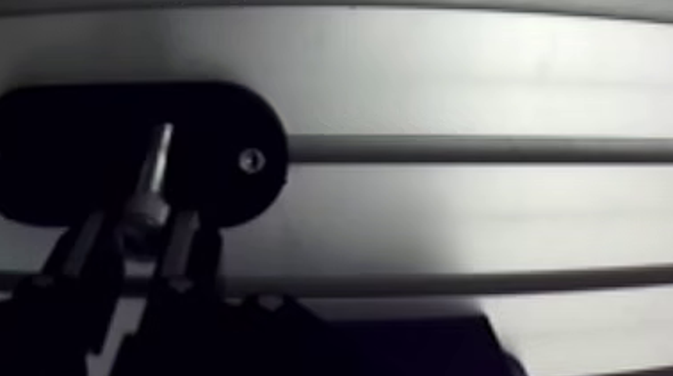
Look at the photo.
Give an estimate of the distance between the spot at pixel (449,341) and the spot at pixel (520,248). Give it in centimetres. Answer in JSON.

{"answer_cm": 4.1}

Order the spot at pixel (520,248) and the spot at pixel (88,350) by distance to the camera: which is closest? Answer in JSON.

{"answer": "spot at pixel (88,350)"}

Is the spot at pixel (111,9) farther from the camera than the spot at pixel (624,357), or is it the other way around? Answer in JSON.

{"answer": "spot at pixel (624,357)"}

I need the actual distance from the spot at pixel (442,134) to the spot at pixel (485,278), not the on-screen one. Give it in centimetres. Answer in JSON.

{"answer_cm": 6.0}

